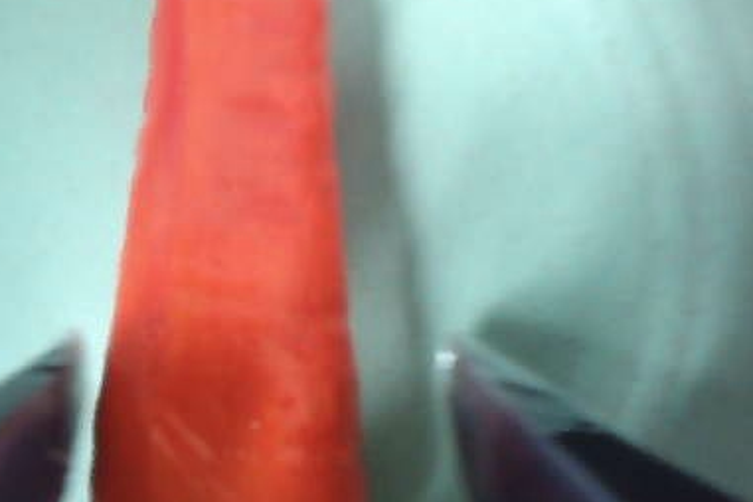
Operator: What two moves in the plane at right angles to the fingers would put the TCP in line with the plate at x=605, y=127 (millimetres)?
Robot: Right by 56 millimetres, up by 29 millimetres.
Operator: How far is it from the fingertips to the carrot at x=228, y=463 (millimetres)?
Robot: 26 millimetres.
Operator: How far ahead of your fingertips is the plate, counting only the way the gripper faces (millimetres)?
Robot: 25 millimetres.
